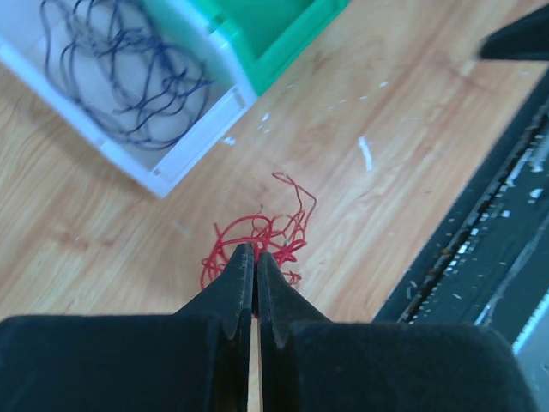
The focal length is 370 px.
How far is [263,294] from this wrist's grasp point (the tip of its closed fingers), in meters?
0.05

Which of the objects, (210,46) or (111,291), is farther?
(111,291)

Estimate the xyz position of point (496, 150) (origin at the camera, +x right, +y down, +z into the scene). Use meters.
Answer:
(0.240, -0.060, 0.411)

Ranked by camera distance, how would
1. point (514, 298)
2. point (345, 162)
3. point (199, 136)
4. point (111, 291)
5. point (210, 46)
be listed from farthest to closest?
1. point (514, 298)
2. point (345, 162)
3. point (111, 291)
4. point (199, 136)
5. point (210, 46)

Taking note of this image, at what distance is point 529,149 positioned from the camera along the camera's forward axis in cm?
41.9

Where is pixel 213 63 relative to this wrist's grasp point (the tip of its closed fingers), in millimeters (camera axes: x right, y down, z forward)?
(-42, -134, 146)

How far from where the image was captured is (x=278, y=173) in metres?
0.36

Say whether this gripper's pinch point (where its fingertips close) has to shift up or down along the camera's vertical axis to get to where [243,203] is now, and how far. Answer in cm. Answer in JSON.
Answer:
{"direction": "up", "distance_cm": 2.2}

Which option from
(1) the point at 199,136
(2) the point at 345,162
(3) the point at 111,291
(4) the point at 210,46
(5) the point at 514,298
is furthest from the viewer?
(5) the point at 514,298

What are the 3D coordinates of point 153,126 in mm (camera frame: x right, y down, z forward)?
(-109, -71, 328)

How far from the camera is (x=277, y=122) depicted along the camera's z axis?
0.36m

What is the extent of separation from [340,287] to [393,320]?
0.235ft

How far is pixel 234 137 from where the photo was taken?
349 mm

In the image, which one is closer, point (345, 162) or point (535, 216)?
point (345, 162)

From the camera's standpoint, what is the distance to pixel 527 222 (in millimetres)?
419

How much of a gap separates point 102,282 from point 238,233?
13.2 cm

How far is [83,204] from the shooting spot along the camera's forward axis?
32.2 centimetres

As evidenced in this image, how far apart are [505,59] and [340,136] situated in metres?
0.21

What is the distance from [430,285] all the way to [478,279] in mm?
56

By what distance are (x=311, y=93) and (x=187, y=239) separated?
0.18m

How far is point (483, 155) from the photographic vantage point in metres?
0.41

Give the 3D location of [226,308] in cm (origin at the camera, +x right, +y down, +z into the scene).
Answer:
(-1.1, 2.4, 8.5)

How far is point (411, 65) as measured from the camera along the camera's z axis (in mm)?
384

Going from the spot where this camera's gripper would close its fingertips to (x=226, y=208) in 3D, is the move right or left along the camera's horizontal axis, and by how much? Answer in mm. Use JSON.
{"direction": "left", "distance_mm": 38}

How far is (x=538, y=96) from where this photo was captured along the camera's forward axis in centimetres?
42.0

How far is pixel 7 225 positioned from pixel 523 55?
37.7 cm

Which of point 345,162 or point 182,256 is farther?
point 345,162
